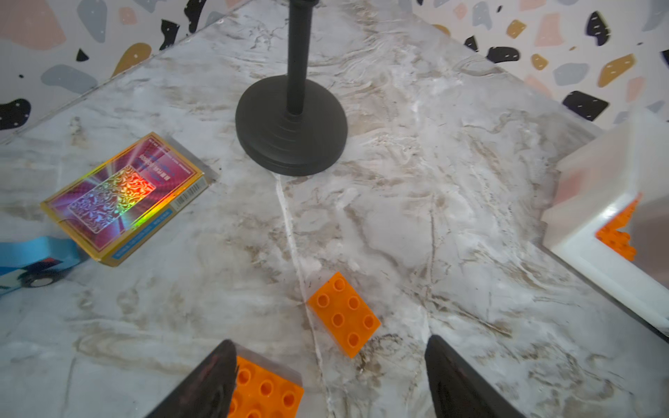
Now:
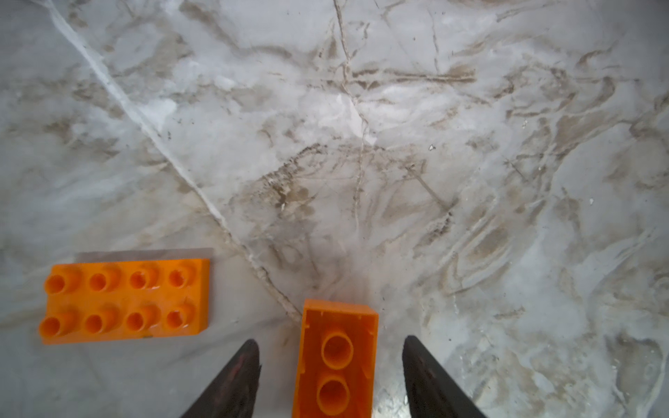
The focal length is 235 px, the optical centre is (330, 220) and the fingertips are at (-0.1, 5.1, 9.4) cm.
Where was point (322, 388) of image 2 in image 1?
out of view
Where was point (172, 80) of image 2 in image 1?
[324, 249]
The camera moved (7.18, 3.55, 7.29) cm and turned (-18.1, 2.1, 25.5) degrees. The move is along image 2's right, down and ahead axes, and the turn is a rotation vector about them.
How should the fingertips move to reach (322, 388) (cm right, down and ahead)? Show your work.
Match in image 1: out of view, so can't triangulate
Depth ≈ 9.5 cm
Right of the camera ≈ -0.3 cm
Down from the camera ≈ 6.4 cm
From the fingertips = (right, down, depth) - fingertips = (-0.3, 6.4, 9.5) - (-0.1, 5.1, 9.4) = (-0.2, 1.3, 0.1) cm
Would the fingertips close on that exact spot? maybe
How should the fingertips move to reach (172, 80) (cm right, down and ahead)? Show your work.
Match in image 1: (324, 249)
Lens distortion: small
Corrected for the turn = (324, 249) rotated by (18.1, -2.1, -25.5) degrees = (312, 178)
Parallax in x = 312 - 172 = 140 px
Pixels from centre = 312 - 330 = -18 px
Depth = (focal length * move right - pixels from centre * move ahead) / parallax = (235 * 7.18 - (-18) * 7.29) / 140 = (1687.3 - (-131.22)) / 140 = 1818.52 / 140 = 13.0 cm
Right of the camera ≈ -8.8 cm
Down from the camera ≈ -7.3 cm
From the fingertips = (right, down, depth) - fingertips = (-8.8, -7.3, 13.0) - (-0.1, 5.1, 9.4) = (-8.7, -12.4, 3.6) cm
Would the fingertips close on that exact spot? no
